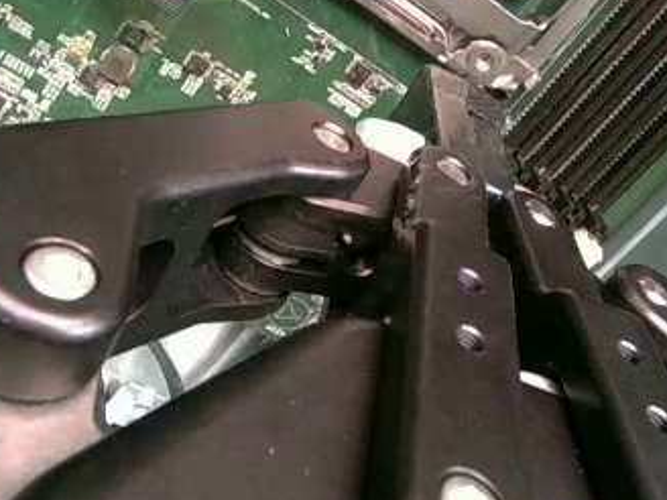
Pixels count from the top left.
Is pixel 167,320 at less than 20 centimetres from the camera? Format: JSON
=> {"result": true}
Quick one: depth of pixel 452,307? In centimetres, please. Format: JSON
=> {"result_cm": 8.8}
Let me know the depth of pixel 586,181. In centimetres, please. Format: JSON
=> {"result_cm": 21.6}
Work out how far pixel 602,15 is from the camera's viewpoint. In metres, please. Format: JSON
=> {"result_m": 0.194}
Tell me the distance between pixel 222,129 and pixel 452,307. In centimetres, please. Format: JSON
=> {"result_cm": 3.9}
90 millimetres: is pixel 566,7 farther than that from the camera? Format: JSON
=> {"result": true}
